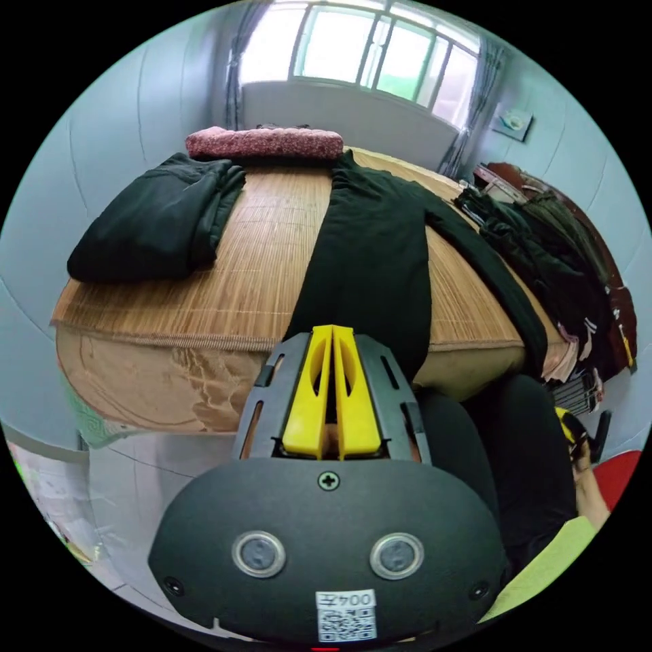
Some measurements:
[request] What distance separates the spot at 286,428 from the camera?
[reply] approximately 0.066 m
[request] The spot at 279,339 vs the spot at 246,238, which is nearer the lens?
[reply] the spot at 279,339
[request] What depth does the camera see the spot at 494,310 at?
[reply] approximately 0.300 m
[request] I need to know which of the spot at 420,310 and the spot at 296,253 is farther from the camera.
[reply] the spot at 296,253
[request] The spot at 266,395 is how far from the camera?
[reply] approximately 0.077 m
